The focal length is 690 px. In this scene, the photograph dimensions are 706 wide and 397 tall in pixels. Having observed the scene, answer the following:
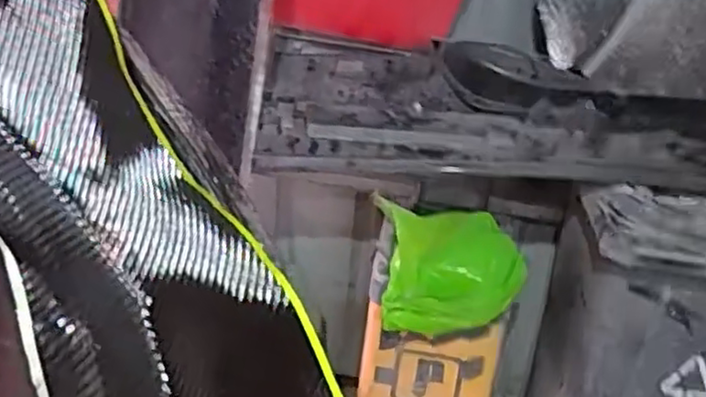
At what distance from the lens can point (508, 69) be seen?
1293 millimetres

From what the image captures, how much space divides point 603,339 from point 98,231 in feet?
3.337

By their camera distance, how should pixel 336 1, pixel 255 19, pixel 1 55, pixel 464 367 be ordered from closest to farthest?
pixel 1 55 < pixel 255 19 < pixel 464 367 < pixel 336 1

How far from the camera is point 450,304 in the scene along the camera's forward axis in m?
1.339

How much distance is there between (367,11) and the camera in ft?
5.503

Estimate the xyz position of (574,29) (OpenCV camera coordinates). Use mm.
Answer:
(425, -324, 1311)

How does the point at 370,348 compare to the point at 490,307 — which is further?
the point at 370,348

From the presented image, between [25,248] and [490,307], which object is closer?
[25,248]

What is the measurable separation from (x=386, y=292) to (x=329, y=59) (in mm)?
487

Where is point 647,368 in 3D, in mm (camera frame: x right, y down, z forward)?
(530, 305, 1233)

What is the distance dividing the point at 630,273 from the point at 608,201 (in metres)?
0.131

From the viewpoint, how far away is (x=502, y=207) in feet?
5.316

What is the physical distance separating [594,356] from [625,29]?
59.6 cm

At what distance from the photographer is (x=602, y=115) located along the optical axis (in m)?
1.280

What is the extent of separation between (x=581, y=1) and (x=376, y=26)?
1.638 ft

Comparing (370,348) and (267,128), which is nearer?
(267,128)

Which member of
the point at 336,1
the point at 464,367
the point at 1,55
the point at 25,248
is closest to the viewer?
the point at 25,248

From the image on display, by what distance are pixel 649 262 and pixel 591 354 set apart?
268mm

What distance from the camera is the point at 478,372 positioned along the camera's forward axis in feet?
4.833

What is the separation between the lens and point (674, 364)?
1254 mm

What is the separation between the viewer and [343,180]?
1.618 meters

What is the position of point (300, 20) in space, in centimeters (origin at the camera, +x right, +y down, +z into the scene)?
(-13.4, -45.8, 176.2)

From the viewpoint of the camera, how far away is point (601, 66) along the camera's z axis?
4.013 ft
